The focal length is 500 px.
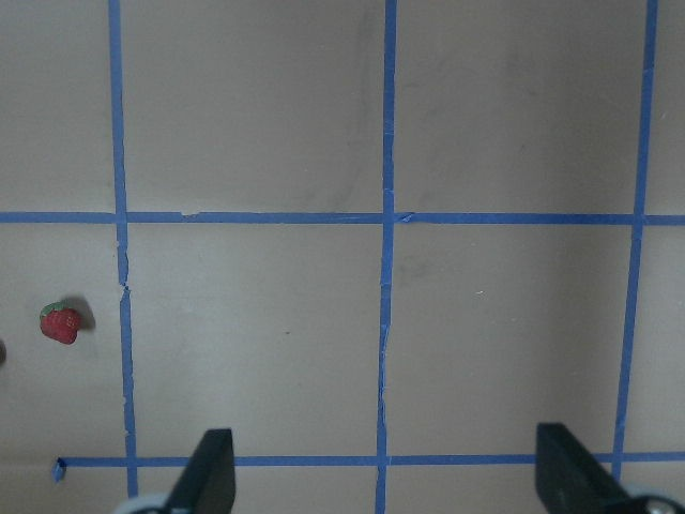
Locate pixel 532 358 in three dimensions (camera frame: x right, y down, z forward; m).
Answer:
(0.181, 0.096, 0.478)

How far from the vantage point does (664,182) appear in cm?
45.9

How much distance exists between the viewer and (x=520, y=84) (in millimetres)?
445

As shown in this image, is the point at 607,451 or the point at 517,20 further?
the point at 607,451

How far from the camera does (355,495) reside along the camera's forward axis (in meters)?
0.49

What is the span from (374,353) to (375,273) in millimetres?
77

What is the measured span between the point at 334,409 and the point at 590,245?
0.943ft

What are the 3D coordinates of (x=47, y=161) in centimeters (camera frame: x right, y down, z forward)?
(-26.4, -8.7, 44.1)

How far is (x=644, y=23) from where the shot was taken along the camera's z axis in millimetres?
440

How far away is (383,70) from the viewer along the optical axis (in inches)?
17.33

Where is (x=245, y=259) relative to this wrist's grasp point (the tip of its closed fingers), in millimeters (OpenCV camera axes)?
(-103, -57, 298)

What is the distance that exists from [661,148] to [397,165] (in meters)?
0.24

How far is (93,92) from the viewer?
0.43 m

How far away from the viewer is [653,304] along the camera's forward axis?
475 mm

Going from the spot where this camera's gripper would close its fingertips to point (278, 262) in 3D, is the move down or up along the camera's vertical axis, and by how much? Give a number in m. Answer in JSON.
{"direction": "up", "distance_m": 0.054}

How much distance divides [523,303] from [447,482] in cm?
19.3

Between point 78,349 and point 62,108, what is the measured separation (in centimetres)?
21.9

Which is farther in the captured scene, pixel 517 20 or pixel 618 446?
pixel 618 446

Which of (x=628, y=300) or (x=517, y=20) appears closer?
(x=517, y=20)

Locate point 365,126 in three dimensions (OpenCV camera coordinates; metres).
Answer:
(0.019, -0.118, 0.446)

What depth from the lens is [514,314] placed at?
472mm

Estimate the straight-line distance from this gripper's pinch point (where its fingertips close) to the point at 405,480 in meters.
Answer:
0.37

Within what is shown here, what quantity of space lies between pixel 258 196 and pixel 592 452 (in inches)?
16.18

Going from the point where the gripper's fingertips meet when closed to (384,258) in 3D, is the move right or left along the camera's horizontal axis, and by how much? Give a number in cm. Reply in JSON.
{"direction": "right", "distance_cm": 2.6}

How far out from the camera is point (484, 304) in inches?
18.51
